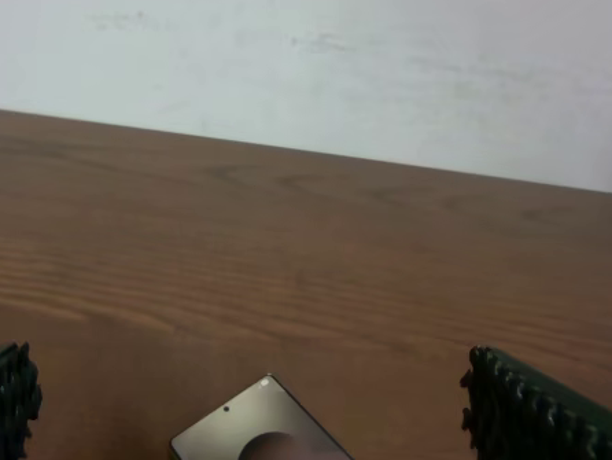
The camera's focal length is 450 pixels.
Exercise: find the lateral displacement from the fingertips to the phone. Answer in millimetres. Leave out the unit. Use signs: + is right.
1
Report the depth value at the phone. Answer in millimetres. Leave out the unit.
256
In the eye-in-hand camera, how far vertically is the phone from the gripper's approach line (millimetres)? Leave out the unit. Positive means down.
151
